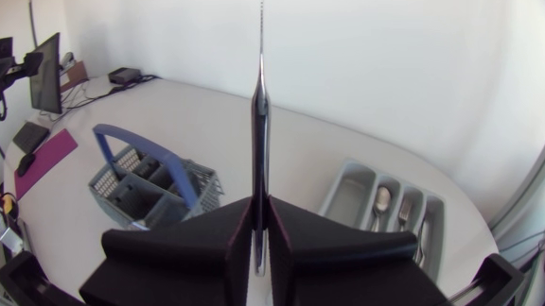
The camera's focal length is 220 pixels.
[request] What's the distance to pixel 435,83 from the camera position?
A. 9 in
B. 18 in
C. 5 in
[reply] B. 18 in
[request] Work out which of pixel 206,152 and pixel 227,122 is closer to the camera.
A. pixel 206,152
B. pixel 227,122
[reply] A. pixel 206,152
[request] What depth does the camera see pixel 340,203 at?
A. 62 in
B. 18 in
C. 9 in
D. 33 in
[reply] B. 18 in
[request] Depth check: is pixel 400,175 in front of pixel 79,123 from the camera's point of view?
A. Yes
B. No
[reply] A. Yes
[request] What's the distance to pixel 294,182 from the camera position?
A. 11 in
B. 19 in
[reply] B. 19 in
